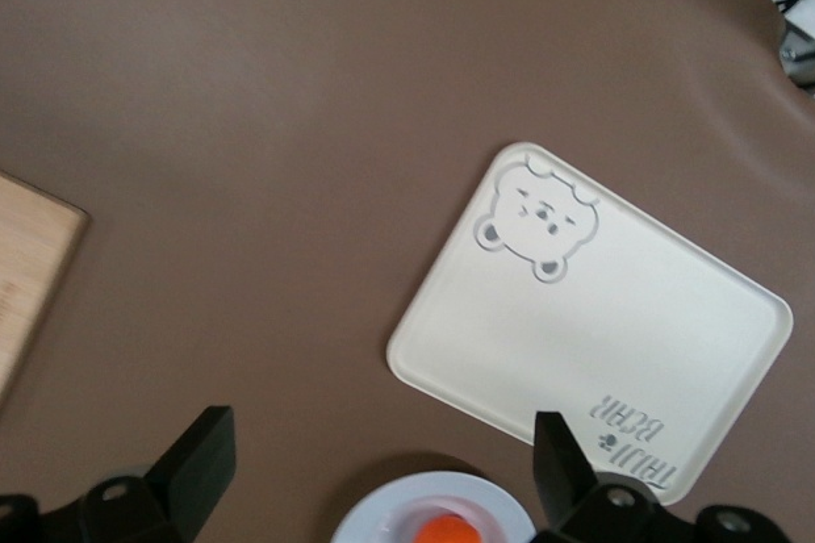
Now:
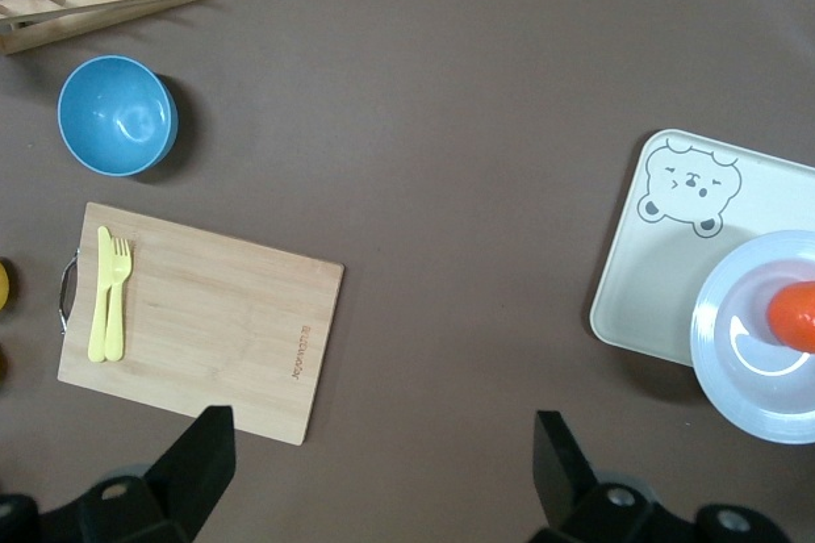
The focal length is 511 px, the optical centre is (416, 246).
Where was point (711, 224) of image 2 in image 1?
[553, 267]
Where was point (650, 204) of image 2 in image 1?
[490, 228]
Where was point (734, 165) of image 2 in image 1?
[593, 205]
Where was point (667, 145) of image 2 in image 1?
[525, 162]
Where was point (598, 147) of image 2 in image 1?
[446, 145]
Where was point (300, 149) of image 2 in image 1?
[51, 40]
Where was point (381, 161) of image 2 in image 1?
[166, 88]
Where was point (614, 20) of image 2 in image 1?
out of view
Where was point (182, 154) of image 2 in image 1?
out of view
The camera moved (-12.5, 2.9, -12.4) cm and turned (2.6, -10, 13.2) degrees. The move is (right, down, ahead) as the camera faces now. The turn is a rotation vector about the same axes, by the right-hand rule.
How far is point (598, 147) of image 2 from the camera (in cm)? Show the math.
In image 1: (446, 145)
Lens distortion: small
Without the rotation = (446, 145) rotated by (-2.6, 10, -13.2) degrees = (514, 152)
Shift in x = 514 − 598 = -84 px
Pixels from centre = 514 − 416 = 98 px
Depth = (focal length × move right − pixels from centre × move ahead) ÷ shift = (511 × (-12.5) − 98 × (-12.4)) ÷ (-84) = (-6387.5 − (-1215.2)) ÷ (-84) = -5172.3 ÷ (-84) = 61.6 cm
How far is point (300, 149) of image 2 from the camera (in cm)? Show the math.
In image 1: (51, 40)
Lens distortion: small
Without the rotation = (51, 40) rotated by (-2.6, 10, -13.2) degrees = (146, 154)
Shift in x = 146 − 300 = -154 px
Pixels from centre = 146 − 416 = -270 px
Depth = (focal length × move right − pixels from centre × move ahead) ÷ shift = (511 × (-12.5) − (-270) × (-12.4)) ÷ (-154) = (-6387.5 − 3348) ÷ (-154) = -9735.5 ÷ (-154) = 63.2 cm
